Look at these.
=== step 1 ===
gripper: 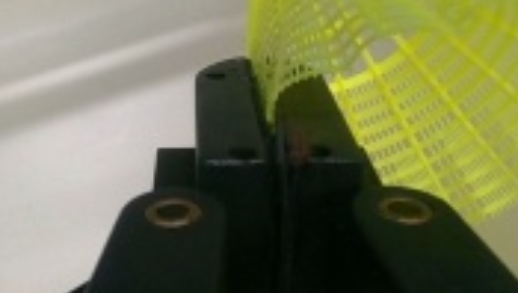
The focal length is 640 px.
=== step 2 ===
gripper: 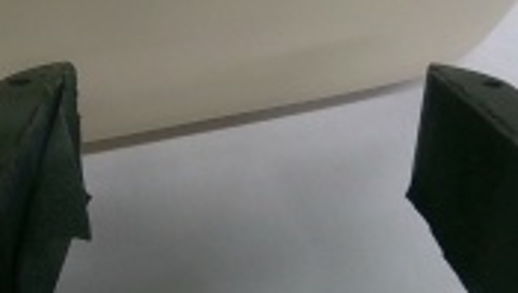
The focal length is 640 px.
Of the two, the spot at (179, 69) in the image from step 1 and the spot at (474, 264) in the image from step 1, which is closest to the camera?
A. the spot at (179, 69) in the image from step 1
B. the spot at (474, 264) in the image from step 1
B.
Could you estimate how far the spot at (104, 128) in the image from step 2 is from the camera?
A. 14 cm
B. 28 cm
A.
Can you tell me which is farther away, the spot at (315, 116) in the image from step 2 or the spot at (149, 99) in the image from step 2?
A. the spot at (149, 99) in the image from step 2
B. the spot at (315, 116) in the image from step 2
B.
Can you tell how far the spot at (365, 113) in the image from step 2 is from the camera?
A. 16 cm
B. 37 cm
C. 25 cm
A.
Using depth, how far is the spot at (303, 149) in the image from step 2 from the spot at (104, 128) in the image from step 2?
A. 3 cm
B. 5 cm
B.
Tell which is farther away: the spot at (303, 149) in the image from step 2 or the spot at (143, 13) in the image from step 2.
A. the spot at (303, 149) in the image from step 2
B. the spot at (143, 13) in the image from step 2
A.
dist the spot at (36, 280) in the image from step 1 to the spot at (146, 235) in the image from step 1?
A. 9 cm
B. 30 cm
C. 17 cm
C.
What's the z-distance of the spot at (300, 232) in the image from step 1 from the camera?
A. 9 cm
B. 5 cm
A.
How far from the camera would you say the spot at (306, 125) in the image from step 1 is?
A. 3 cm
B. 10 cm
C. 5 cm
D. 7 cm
B.
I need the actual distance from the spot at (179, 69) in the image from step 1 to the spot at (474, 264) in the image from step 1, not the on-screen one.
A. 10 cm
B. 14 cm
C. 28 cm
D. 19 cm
D.
